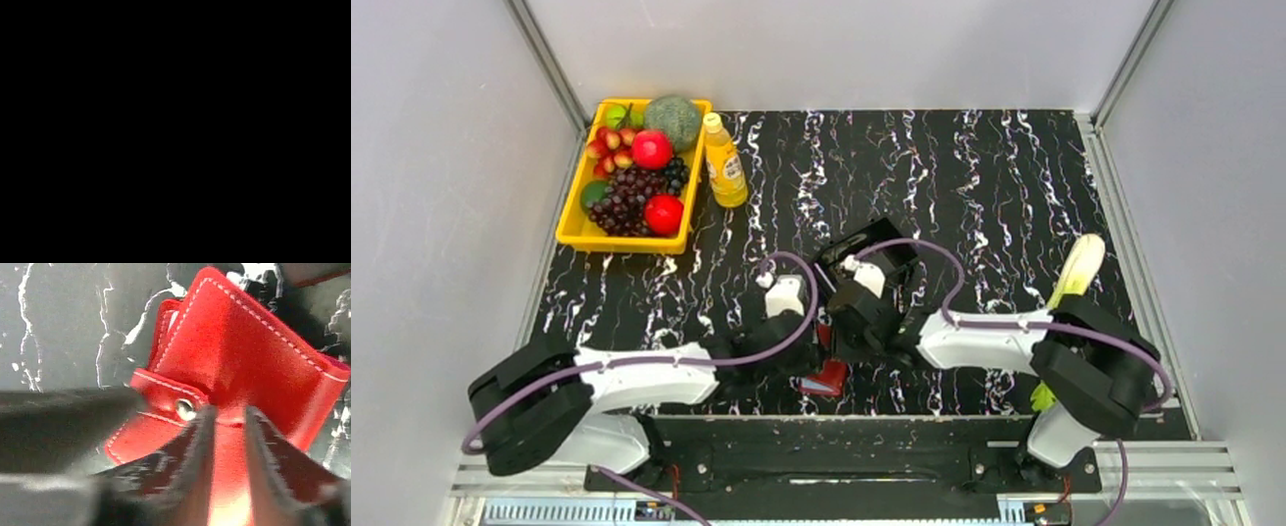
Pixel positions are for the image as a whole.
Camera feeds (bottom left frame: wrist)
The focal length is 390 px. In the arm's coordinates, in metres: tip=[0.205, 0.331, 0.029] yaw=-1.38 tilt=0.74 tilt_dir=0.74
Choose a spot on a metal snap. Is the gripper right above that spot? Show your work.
Metal snap: pixel (183, 409)
Spot straight below the gripper: (230, 418)
Offset right in the picture ≈ -0.019 m
Offset up in the picture ≈ 0.002 m
Picture right, in the arm's axes = (cos(yaw), sin(yaw)) = (cos(-1.38), sin(-1.38)) = (0.190, -0.982)
Picture up, in the arm's axes = (-sin(yaw), cos(yaw)) = (0.982, 0.190)
Move = offset right × picture right + offset up × picture up = -0.019 × (0.190, -0.982) + 0.002 × (0.982, 0.190) = (-0.002, 0.019) m
Goal = tip + move = (0.205, 0.331) + (-0.002, 0.019) = (0.203, 0.350) m
Length of the move = √((-0.002)² + 0.019²) = 0.019 m
Lined up (within 0.02 m)? 0.019 < 0.02, so yes
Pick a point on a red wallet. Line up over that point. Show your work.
Red wallet: pixel (245, 359)
Spot straight below the gripper: (230, 418)
Offset right in the picture ≈ 0.008 m
Offset up in the picture ≈ 0.024 m
Picture right, in the arm's axes = (cos(yaw), sin(yaw)) = (cos(-1.38), sin(-1.38)) = (0.190, -0.982)
Picture up, in the arm's axes = (-sin(yaw), cos(yaw)) = (0.982, 0.190)
Move = offset right × picture right + offset up × picture up = 0.008 × (0.190, -0.982) + 0.024 × (0.982, 0.190) = (0.025, -0.003) m
Goal = tip + move = (0.205, 0.331) + (0.025, -0.003) = (0.230, 0.328) m
Length of the move = √(0.025² + (-0.003)²) = 0.025 m
Lined up before the move (within 0.02 m)? 0.025 ≥ 0.02, so no
